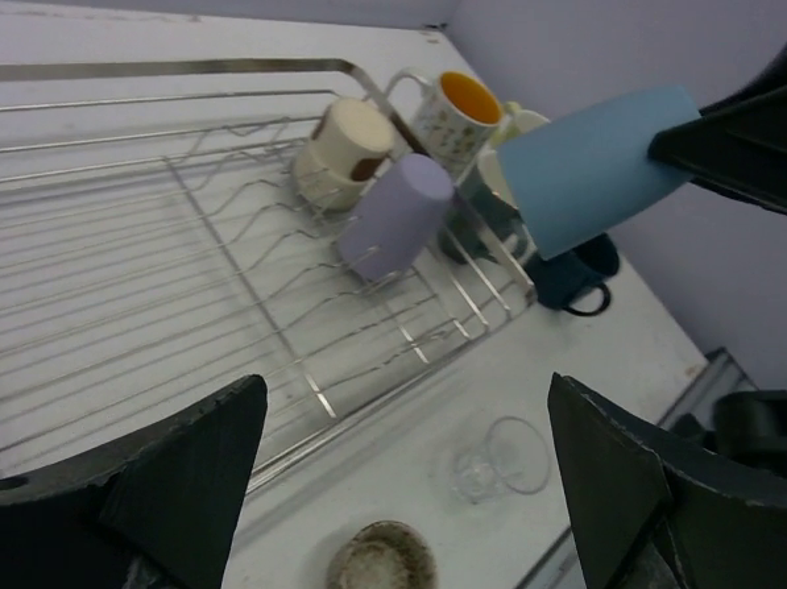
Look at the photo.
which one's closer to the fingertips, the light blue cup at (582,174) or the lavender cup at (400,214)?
the light blue cup
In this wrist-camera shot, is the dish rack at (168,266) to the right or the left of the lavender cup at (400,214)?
left
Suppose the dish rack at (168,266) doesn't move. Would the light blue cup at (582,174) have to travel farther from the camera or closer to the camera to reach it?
farther
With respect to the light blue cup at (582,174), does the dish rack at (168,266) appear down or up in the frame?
down
